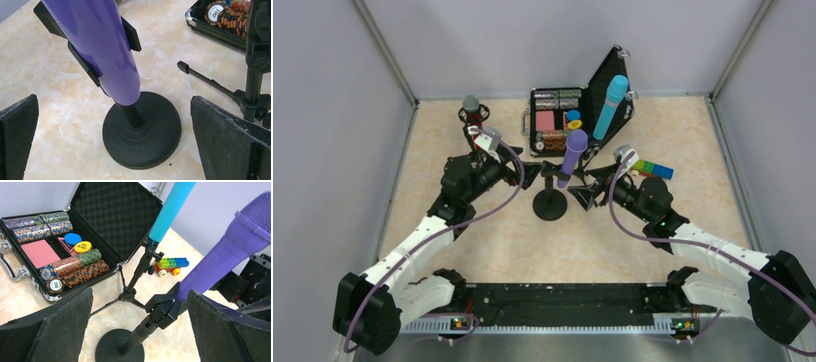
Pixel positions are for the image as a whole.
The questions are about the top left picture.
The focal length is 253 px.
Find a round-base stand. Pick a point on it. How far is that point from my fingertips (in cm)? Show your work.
Where the fingertips would meet: pixel (114, 101), depth ≈ 14.9 cm
Round-base stand: pixel (141, 129), depth ≈ 33.3 cm
Ahead = object depth - fingertip depth = 33.3 - 14.9 = 18.4 cm
Right of the fingertips ≈ 3.1 cm
Down from the fingertips ≈ 6.2 cm
Total distance = √(ahead² + right² + down²) = √(18.4² + 3.1² + 6.2²) = 19.7 cm
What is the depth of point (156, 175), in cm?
30.8
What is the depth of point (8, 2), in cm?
71.2
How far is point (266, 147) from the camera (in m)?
0.077
